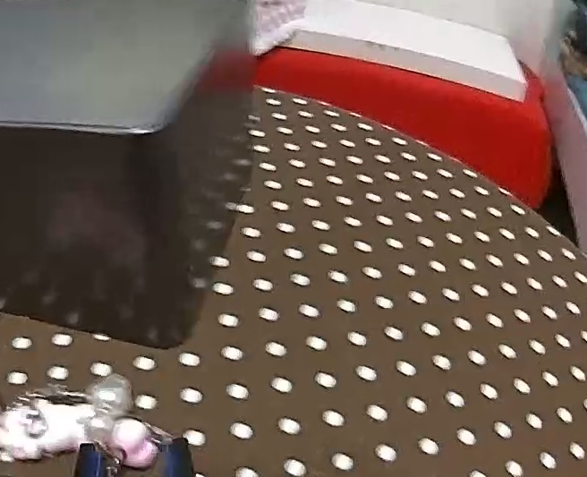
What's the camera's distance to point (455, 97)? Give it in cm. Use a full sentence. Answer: From the lens, point (455, 97) is about 111.9 centimetres away.
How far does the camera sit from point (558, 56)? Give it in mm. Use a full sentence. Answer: The z-distance from the camera to point (558, 56) is 1187 millimetres.
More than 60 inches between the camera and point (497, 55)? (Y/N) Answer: N
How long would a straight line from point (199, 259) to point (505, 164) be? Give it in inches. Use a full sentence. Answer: The segment joining point (199, 259) and point (505, 164) has a length of 45.9 inches.
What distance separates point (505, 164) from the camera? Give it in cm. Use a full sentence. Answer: Point (505, 164) has a depth from the camera of 117.9 centimetres.
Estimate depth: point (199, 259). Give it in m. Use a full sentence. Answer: Point (199, 259) appears at a camera distance of 0.146 metres.
